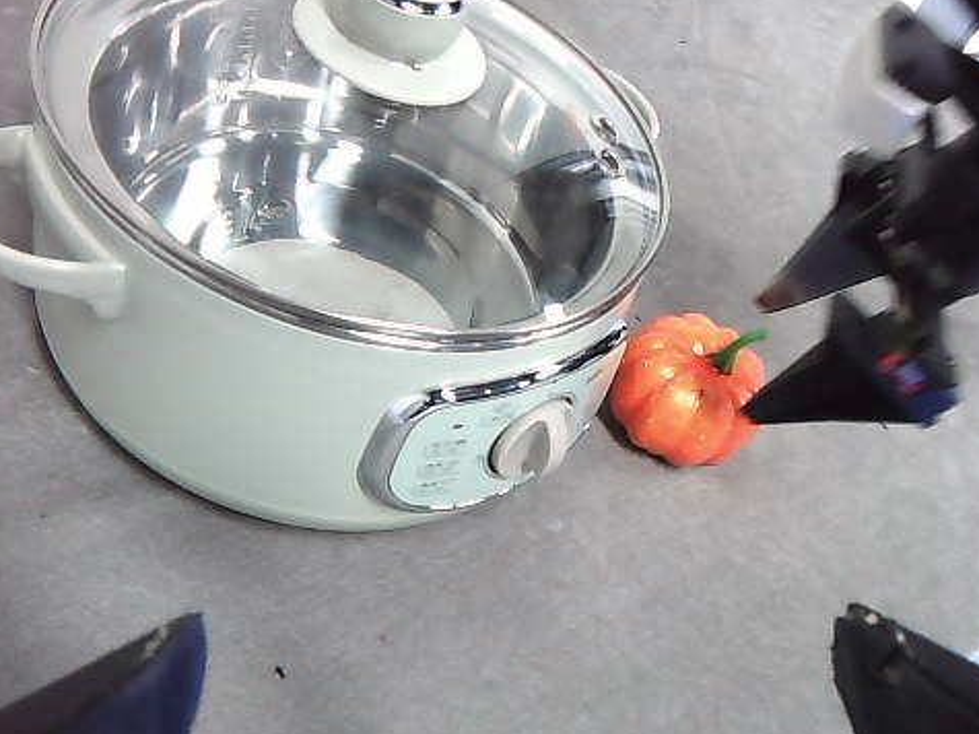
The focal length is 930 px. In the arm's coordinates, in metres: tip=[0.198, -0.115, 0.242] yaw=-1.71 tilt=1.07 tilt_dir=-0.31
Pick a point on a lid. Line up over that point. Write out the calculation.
Lid: pixel (382, 201)
Spot straight below the gripper: below the picture
Error right in the picture ≈ -0.020 m
Error up in the picture ≈ 0.345 m
Picture right, in the arm's axes = (cos(yaw), sin(yaw)) = (cos(-1.71), sin(-1.71)) = (-0.139, -0.990)
Picture up, in the arm's axes = (-sin(yaw), cos(yaw)) = (0.990, -0.139)
Move = error right * picture right + error up * picture up = -0.020 * (-0.139, -0.990) + 0.345 * (0.990, -0.139) = (0.344, -0.028) m
Goal = tip + move = (0.198, -0.115) + (0.344, -0.028) = (0.542, -0.143) m
Distance to move = sqrt(0.344^2 + (-0.028)^2) = 0.345 m
Lined up before the move (within 0.02 m)? 0.345 >= 0.02, so no
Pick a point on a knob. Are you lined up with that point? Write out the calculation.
Knob: pixel (534, 444)
Spot straight below the gripper: below the picture
Error right in the picture ≈ 0.050 m
Error up in the picture ≈ 0.165 m
Picture right, in the arm's axes = (cos(yaw), sin(yaw)) = (cos(-1.71), sin(-1.71)) = (-0.139, -0.990)
Picture up, in the arm's axes = (-sin(yaw), cos(yaw)) = (0.990, -0.139)
Move = error right * picture right + error up * picture up = 0.050 * (-0.139, -0.990) + 0.165 * (0.990, -0.139) = (0.156, -0.072) m
Goal = tip + move = (0.198, -0.115) + (0.156, -0.072) = (0.354, -0.187) m
Distance to move = sqrt(0.156^2 + (-0.072)^2) = 0.172 m
Lined up (within 0.02 m)? 0.172 >= 0.02, so no
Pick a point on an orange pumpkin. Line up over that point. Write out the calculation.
Orange pumpkin: pixel (689, 376)
Spot straight below the gripper: below the picture
Error right in the picture ≈ 0.143 m
Error up in the picture ≈ 0.262 m
Picture right, in the arm's axes = (cos(yaw), sin(yaw)) = (cos(-1.71), sin(-1.71)) = (-0.139, -0.990)
Picture up, in the arm's axes = (-sin(yaw), cos(yaw)) = (0.990, -0.139)
Move = error right * picture right + error up * picture up = 0.143 * (-0.139, -0.990) + 0.262 * (0.990, -0.139) = (0.240, -0.178) m
Goal = tip + move = (0.198, -0.115) + (0.240, -0.178) = (0.438, -0.293) m
Distance to move = sqrt(0.240^2 + (-0.178)^2) = 0.299 m
Lined up before the move (within 0.02 m)? 0.299 >= 0.02, so no
